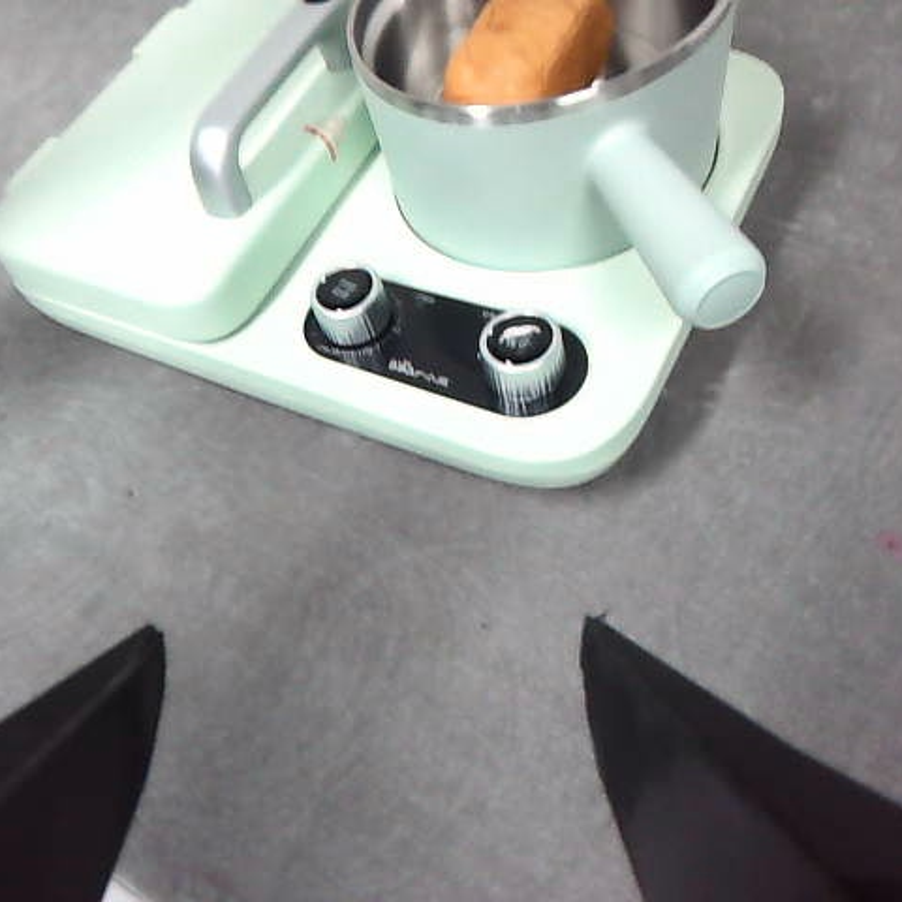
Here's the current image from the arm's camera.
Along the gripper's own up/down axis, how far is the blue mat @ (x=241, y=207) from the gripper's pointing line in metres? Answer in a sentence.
I don't see the blue mat anywhere in the frame.
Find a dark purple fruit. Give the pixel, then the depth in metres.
I don't see a dark purple fruit.
Approach-axis distance from fingertips to the orange-brown potato, please. Report lengths in metres. Answer in a sentence.
Ignoring sideways offset, the orange-brown potato is ahead of the fingertips along the gripper's axis by 0.265 meters.
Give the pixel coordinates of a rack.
There isn't a rack in this view.
